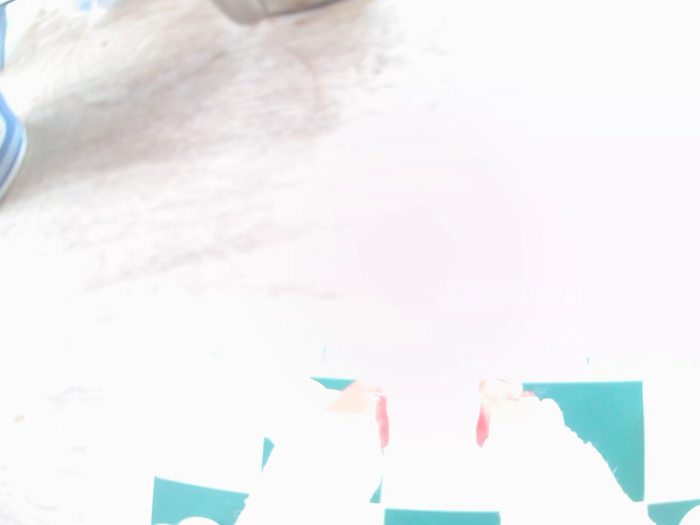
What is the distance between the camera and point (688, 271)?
roughly 169 millimeters
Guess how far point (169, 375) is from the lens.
roughly 189 millimeters
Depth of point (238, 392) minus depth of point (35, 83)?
roughly -104 millimeters
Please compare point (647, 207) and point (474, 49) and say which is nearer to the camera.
point (647, 207)
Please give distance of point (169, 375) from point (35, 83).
roughly 217 millimeters
